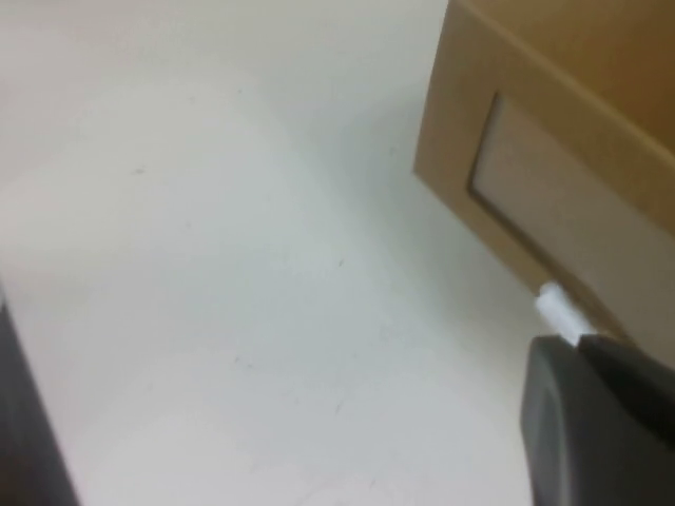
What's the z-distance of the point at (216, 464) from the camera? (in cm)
Somewhere near 41cm.
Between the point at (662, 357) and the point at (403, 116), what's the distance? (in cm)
About 44cm, straight-line.
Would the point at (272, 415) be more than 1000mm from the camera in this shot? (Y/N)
N
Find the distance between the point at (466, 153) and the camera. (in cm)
35cm or so.
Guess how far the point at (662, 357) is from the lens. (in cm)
I'd estimate 29cm.
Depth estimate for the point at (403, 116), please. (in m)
About 0.68m.
